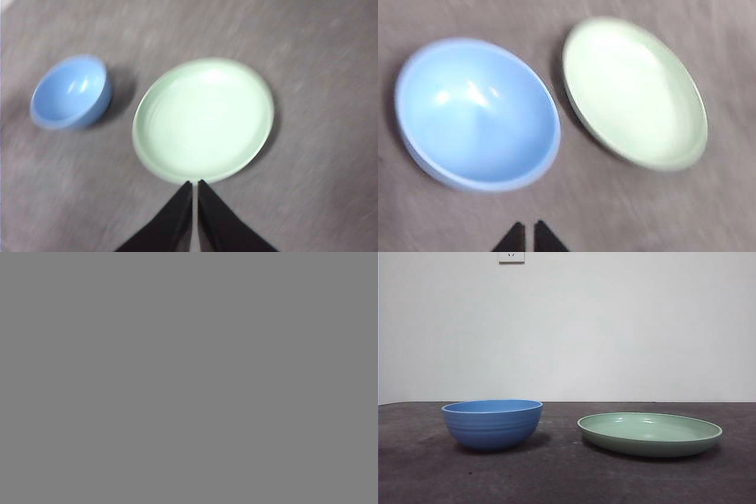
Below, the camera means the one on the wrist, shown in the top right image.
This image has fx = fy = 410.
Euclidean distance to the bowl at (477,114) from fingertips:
26.8 centimetres
